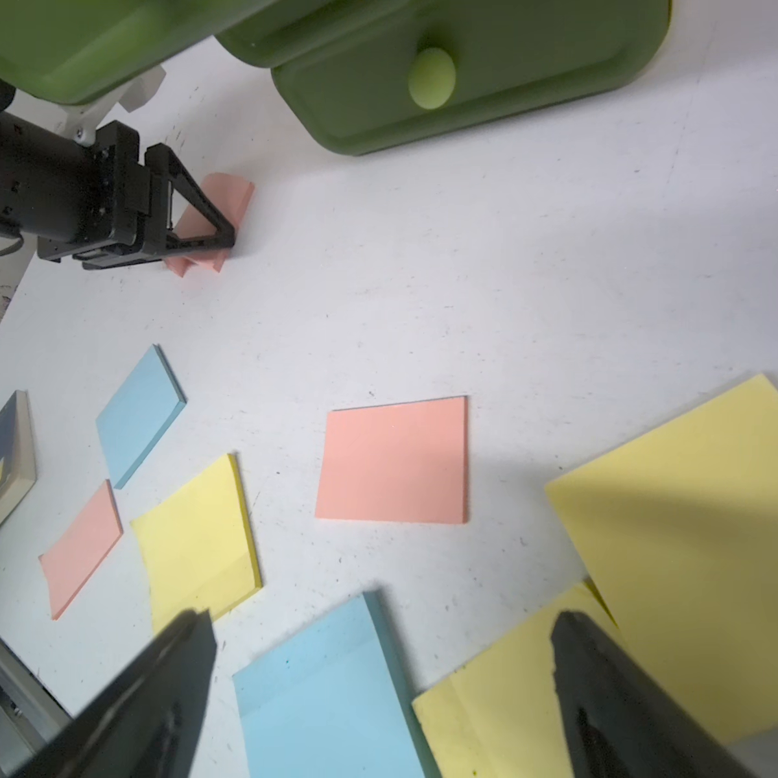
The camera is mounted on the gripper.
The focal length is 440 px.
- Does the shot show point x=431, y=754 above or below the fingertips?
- Point x=431, y=754 appears below the fingertips in the shot.
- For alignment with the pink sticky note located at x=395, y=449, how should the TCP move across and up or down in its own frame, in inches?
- To center the pink sticky note located at x=395, y=449 on the tool axis, the gripper moves 0.4 in to the right and 1.1 in down.
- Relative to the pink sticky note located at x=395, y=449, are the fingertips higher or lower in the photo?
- The fingertips are lower in the photo.
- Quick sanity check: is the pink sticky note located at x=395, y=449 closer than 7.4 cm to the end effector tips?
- No.
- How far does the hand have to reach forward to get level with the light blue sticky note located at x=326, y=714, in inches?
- Approximately 1.5 in.
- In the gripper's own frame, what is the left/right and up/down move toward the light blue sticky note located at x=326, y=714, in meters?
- It's 0.019 m to the left and 0.100 m down.
